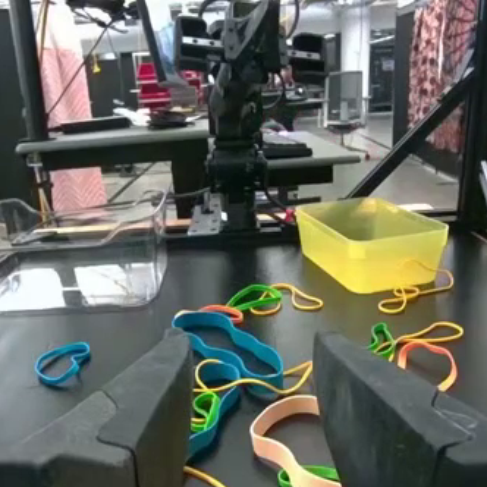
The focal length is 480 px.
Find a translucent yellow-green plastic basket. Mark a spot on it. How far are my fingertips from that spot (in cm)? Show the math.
Where the fingertips would meet: pixel (255, 350), depth ≈ 11.0 cm
Translucent yellow-green plastic basket: pixel (393, 241), depth ≈ 52.2 cm
Ahead = object depth - fingertip depth = 52.2 - 11.0 = 41.2 cm
Right of the fingertips ≈ 19.1 cm
Down from the fingertips ≈ -4.8 cm
Distance = √(ahead² + right² + down²) = √(41.2² + 19.1² + (-4.8)²) = 45.7 cm
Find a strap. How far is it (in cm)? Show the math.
Location: (78, 349)
Edge pixels: (37, 376), (88, 350)
Size in pixels = √((88 - 37)² + (376 - 350)²) = 57 px
Physical size ≈ 5.1 cm
Depth = focal length × physical size / size in pixels = 480 × 5.1 / 57 = 42.9 cm
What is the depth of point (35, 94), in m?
1.109
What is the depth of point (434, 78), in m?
3.991
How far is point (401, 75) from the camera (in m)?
4.479
